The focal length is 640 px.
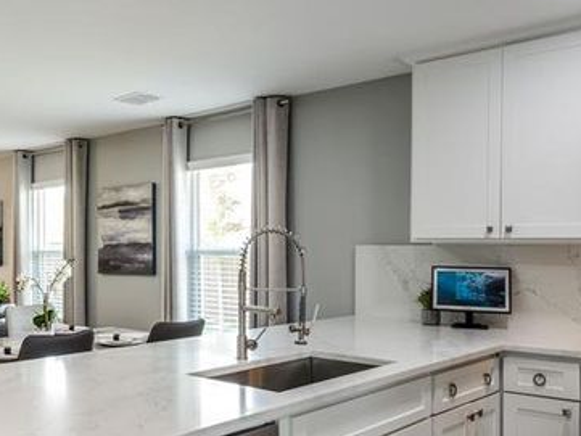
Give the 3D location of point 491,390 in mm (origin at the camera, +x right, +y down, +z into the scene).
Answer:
(919, 815, 3095)

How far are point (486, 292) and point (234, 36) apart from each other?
1.93 metres

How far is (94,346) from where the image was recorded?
4.22 m

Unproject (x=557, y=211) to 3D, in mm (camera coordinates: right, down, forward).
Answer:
(1256, -13, 3314)

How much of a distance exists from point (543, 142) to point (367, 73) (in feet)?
4.01

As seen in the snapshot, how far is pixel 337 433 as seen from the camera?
2.06 m

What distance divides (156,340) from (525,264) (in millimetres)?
2190

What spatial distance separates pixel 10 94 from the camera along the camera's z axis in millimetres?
4431

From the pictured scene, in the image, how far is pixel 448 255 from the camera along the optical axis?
396 cm

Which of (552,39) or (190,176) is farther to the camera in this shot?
(190,176)

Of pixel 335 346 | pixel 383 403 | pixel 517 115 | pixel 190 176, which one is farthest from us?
pixel 190 176

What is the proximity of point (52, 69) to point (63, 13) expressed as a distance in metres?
0.96

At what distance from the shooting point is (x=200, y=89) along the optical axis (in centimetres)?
446

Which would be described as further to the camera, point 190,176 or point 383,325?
point 190,176

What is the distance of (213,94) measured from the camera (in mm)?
4605

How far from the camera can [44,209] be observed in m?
6.91

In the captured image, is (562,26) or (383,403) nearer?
(383,403)

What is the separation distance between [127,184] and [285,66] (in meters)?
2.43

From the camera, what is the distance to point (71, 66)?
151 inches

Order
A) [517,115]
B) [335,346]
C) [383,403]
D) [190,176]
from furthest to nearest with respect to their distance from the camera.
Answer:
1. [190,176]
2. [517,115]
3. [335,346]
4. [383,403]

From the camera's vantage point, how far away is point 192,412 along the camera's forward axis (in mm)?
1688

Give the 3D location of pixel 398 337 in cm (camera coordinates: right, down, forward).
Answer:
(52, 61, 329)

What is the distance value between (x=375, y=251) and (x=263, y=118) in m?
1.28
